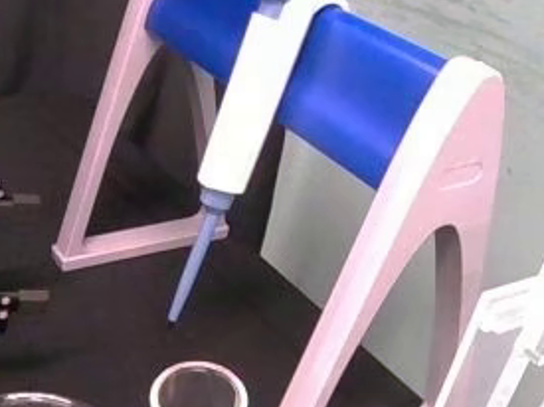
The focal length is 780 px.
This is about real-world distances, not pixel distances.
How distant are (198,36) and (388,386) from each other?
0.290 m

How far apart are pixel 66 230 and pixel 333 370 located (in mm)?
306

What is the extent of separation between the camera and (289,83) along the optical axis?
0.455 metres

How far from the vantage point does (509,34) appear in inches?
32.33

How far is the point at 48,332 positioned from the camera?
0.572 m

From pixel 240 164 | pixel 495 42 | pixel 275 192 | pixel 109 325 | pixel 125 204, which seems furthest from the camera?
pixel 275 192

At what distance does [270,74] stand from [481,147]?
118 mm

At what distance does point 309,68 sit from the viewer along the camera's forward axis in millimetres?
445

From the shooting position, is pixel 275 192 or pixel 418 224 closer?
pixel 418 224

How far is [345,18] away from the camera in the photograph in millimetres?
434

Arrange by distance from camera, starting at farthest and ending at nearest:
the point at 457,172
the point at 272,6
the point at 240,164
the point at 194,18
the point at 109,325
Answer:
1. the point at 109,325
2. the point at 194,18
3. the point at 240,164
4. the point at 272,6
5. the point at 457,172

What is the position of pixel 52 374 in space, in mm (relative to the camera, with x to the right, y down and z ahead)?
(-156, 123, 536)

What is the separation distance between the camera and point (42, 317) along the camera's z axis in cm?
58.6

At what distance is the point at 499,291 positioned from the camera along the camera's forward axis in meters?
0.377

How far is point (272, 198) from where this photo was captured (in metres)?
1.106

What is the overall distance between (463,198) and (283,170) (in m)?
0.738

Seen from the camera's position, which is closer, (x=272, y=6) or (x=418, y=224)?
(x=418, y=224)

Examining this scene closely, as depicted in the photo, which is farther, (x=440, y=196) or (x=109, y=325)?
(x=109, y=325)

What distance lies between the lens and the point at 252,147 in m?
0.457

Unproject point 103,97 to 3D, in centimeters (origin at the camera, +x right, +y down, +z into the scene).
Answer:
(-13.0, -8.2, 59.7)

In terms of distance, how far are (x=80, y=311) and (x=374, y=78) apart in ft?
1.034

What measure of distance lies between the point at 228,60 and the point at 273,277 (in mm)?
249

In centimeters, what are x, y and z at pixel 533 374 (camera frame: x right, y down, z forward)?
(26.8, 18.0, 85.9)
